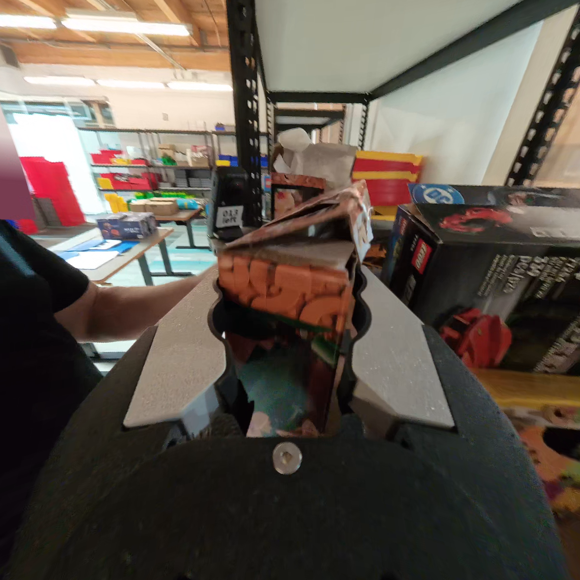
Prompt: Camera-to-spot at x=198, y=244 range?
a: 430.2 cm b: 694.0 cm
Response: a

Prompt: depth from camera for the spot at x=559, y=203
a: 21.0 cm b: 13.2 cm
Response: a

Prompt: i need the depth for the spot at x=487, y=53
a: 64.2 cm b: 36.9 cm
Response: a

Prompt: Not the pixel distance, the real one: how far is the spot at x=262, y=564 from the spot at x=487, y=53?
a: 180.0 cm b: 311.2 cm c: 60.2 cm d: 104.1 cm
Response: d

Prompt: is the spot at x=327, y=348 behind the spot at x=262, y=564 depth-wise
a: Yes b: No
Response: a

Prompt: Which is at a greater distance from the camera, the spot at x=403, y=33 or the spot at x=252, y=312?
a: the spot at x=403, y=33 b: the spot at x=252, y=312
Response: a

Prompt: Estimate how far the spot at x=198, y=244 lies from the spot at x=403, y=33 in the physical scene.
a: 411.6 cm b: 679.2 cm
Response: a

